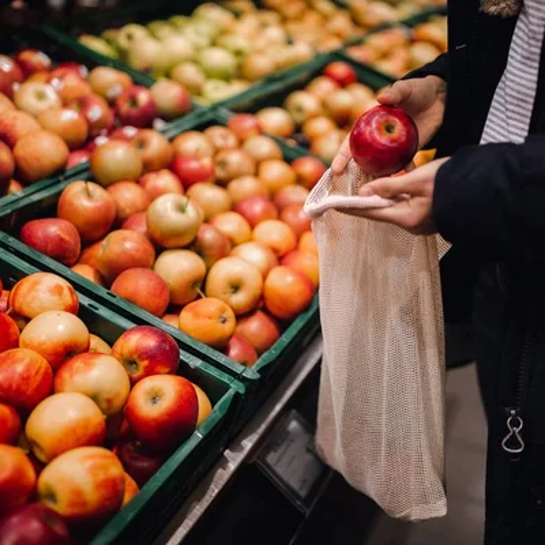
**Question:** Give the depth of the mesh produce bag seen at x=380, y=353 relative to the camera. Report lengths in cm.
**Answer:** Around 84.2 centimeters

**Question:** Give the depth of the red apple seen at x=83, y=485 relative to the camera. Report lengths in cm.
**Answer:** Around 70.4 centimeters

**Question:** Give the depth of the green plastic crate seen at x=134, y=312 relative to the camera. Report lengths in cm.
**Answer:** Around 90.2 centimeters

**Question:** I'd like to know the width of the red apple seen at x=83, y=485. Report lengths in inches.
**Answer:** Around 3.1 inches

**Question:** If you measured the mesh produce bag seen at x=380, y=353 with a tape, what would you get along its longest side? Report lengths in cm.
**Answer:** Around 38.2 centimeters

